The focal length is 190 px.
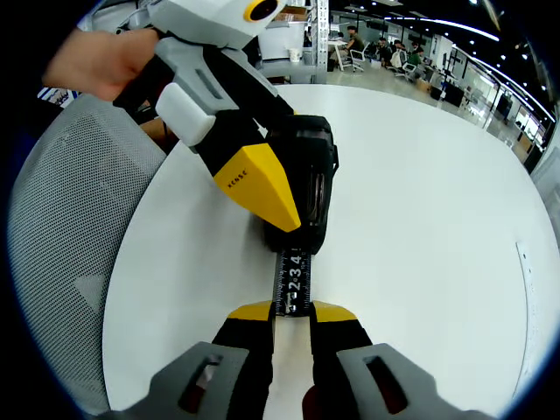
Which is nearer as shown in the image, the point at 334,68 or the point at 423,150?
the point at 423,150

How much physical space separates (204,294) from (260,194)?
10.0 centimetres

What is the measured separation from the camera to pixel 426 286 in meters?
0.117

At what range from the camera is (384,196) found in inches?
6.79

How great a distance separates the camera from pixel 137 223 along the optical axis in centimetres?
17.5

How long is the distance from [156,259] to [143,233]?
0.045 metres

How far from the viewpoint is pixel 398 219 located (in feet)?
0.513

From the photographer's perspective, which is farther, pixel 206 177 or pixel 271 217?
pixel 206 177

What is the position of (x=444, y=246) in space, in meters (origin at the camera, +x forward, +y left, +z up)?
(0.135, -0.156, -0.031)

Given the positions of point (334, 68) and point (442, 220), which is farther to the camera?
point (334, 68)

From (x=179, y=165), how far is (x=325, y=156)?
21.8 centimetres

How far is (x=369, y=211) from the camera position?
0.164m

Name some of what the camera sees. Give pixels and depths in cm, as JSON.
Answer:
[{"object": "case", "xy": [302, 179], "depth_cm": 10.6}]

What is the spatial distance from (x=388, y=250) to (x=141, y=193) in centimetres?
32.7

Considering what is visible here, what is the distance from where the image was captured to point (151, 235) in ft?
0.539

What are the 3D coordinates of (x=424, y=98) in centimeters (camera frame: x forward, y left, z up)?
(233.8, -268.8, 228.2)

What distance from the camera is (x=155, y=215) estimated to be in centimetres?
17.9

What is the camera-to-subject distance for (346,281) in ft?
0.427
